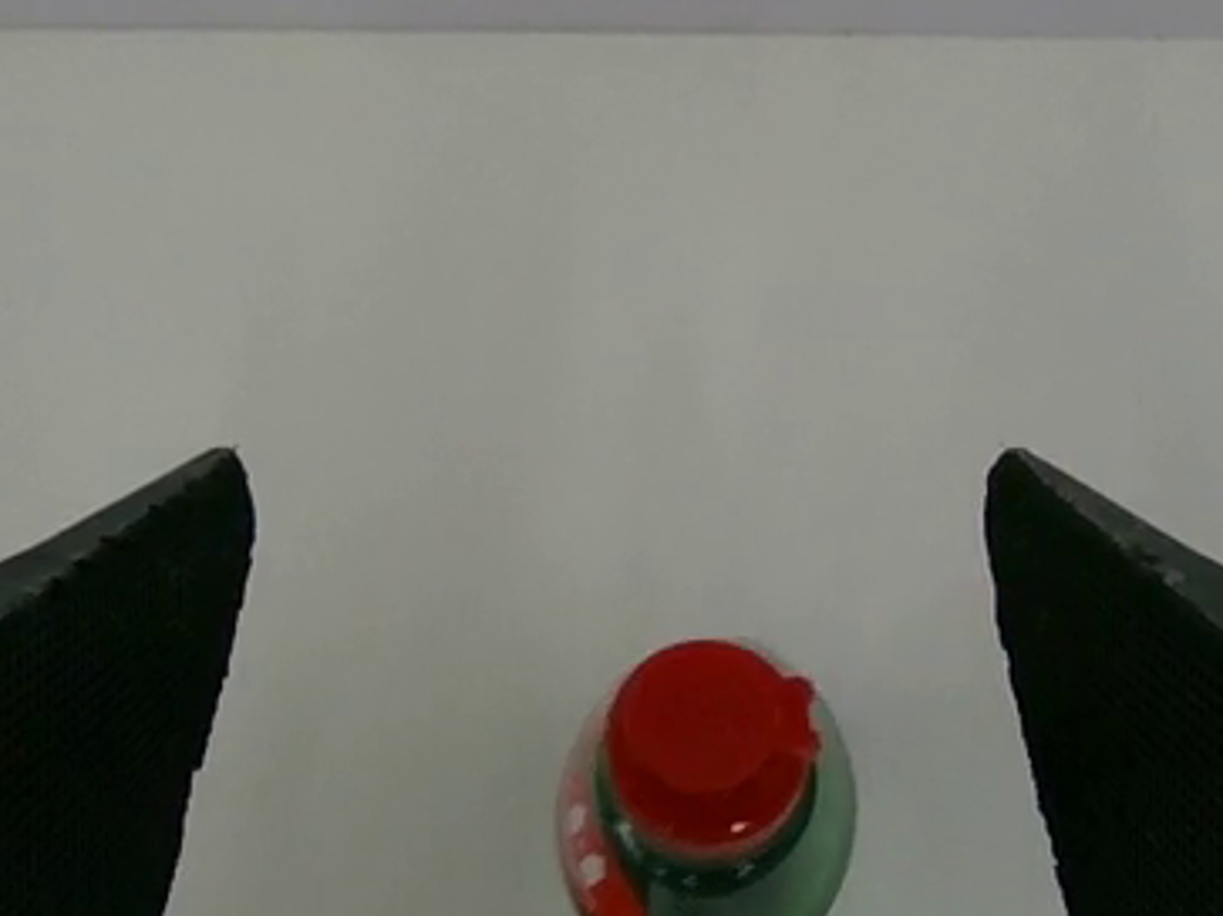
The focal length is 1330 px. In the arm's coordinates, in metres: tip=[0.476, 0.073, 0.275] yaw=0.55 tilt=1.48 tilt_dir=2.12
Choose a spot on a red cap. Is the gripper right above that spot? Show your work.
Red cap: pixel (709, 739)
Going straight down, the gripper lands at: (638, 633)
Offset right in the image: about 0.009 m
Offset up in the image: about -0.016 m
Image right, in the arm's axes = (cos(yaw), sin(yaw)) = (cos(0.55), sin(0.55)) = (0.853, 0.523)
Image up, in the arm's axes = (-sin(yaw), cos(yaw)) = (-0.523, 0.853)
Move = offset right * image right + offset up * image up = 0.009 * (0.853, 0.523) + (-0.016) * (-0.523, 0.853) = (0.016, -0.009) m
Goal = tip + move = (0.476, 0.073) + (0.016, -0.009) = (0.492, 0.064) m
Distance to move = sqrt(0.016^2 + (-0.009)^2) = 0.018 m
Lined up (within 0.02 m)? 0.018 < 0.02, so yes
